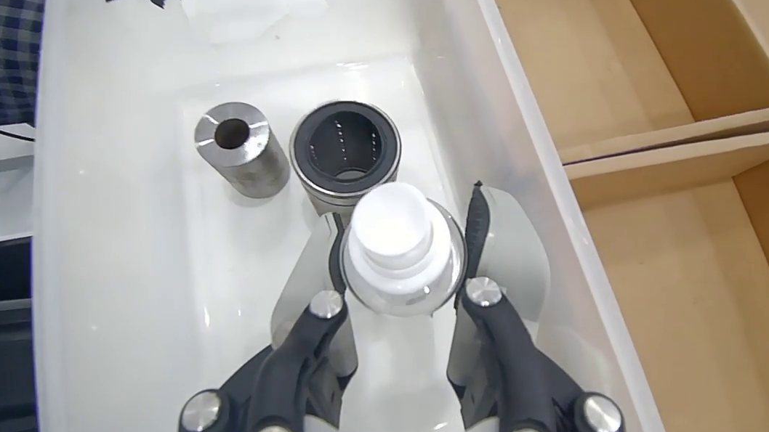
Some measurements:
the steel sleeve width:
4 cm
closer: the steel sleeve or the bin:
the bin
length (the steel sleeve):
6 cm
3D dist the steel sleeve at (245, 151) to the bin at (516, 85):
13 cm
